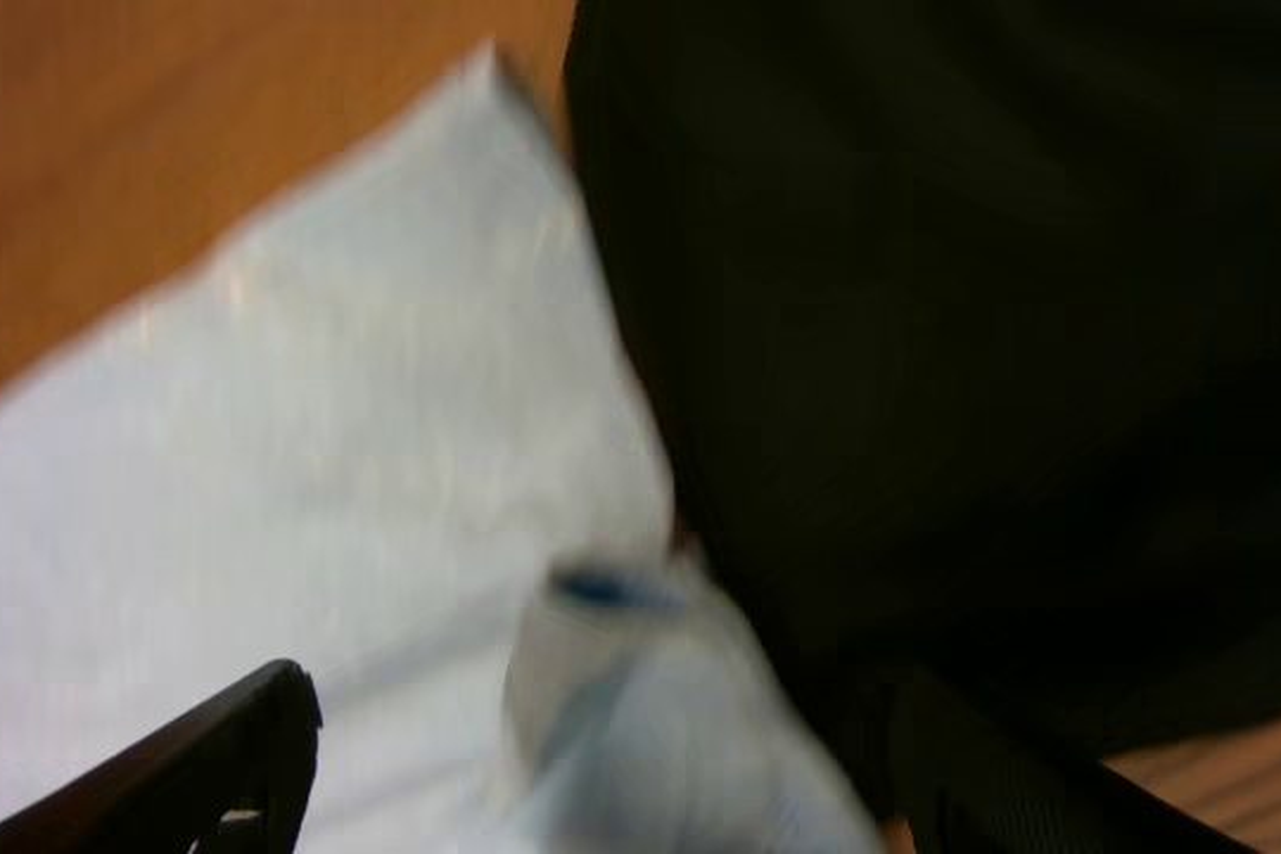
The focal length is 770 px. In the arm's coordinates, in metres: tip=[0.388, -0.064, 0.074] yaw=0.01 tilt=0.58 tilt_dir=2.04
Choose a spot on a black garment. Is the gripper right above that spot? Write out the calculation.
Black garment: pixel (980, 217)
Where the gripper would land: (702, 610)
Error right in the image ≈ 0.059 m
Error up in the image ≈ 0.083 m
Image right, in the arm's axes = (cos(yaw), sin(yaw)) = (cos(0.01), sin(0.01)) = (1.000, 0.010)
Image up, in the arm's axes = (-sin(yaw), cos(yaw)) = (-0.010, 1.000)
Move = error right × image right + error up × image up = 0.059 × (1.000, 0.010) + 0.083 × (-0.010, 1.000) = (0.058, 0.084) m
Goal = tip + move = (0.388, -0.064) + (0.058, 0.084) = (0.446, 0.020) m
Distance to move = √(0.058² + 0.084²) = 0.102 m
Lined up (within 0.02 m)? 0.102 ≥ 0.02, so no
